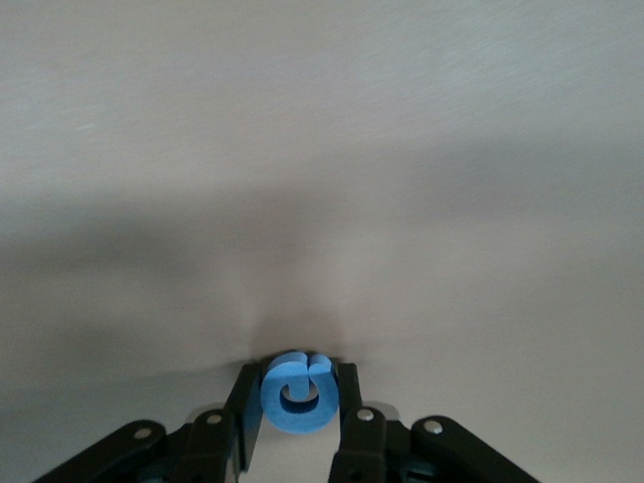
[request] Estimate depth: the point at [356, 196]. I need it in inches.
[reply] 5.9 in from the camera.
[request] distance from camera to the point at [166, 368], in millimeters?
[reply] It's roughly 159 mm from the lens.
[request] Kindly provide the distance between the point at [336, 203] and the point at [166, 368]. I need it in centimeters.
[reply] 9.7 cm or so.
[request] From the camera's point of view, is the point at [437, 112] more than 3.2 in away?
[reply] yes
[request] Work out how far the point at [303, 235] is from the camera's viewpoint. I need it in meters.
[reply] Approximately 0.151 m.
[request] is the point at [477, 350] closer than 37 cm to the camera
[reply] yes
